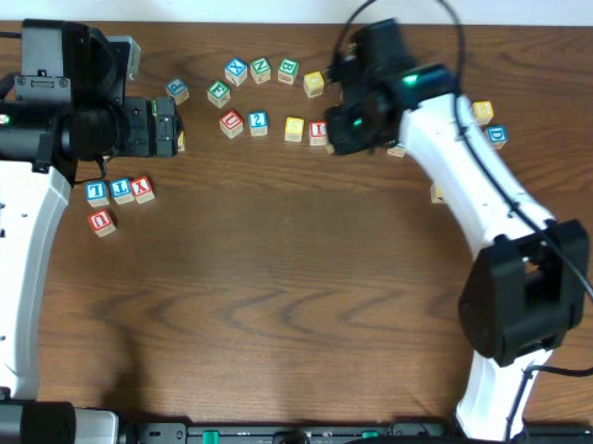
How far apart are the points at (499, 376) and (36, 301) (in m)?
0.438
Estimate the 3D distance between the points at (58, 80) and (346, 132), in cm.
39.8
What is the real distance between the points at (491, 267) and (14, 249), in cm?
37.6
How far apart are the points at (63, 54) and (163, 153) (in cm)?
16.9
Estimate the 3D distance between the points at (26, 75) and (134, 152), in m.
0.152
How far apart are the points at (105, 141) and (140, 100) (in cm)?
6.4
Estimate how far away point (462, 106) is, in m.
0.571
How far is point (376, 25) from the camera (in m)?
0.652
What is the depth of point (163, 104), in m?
0.633
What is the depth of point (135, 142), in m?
0.622
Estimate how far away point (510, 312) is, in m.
0.486
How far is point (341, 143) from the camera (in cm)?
76.5
